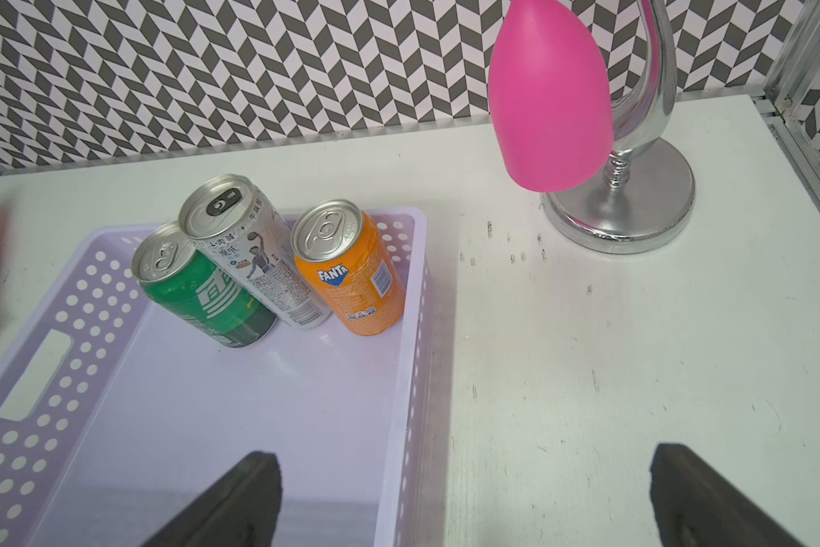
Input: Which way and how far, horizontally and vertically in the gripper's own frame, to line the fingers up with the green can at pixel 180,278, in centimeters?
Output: left: 19.9 centimeters, down: 6.4 centimeters
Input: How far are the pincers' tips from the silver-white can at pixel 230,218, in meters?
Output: 0.234 meters
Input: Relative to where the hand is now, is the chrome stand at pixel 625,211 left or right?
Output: right
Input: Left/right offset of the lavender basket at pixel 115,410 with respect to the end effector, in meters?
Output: left: 0.305 meters
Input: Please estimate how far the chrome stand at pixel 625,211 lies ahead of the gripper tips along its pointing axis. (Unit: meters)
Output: 0.280 meters
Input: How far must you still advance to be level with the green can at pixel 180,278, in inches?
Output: 7.1 inches
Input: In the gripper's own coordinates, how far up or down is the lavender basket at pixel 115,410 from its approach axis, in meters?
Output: down: 0.200 meters
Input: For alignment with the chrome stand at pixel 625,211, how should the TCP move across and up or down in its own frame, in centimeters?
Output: right: 17.1 centimeters, down: 5.3 centimeters
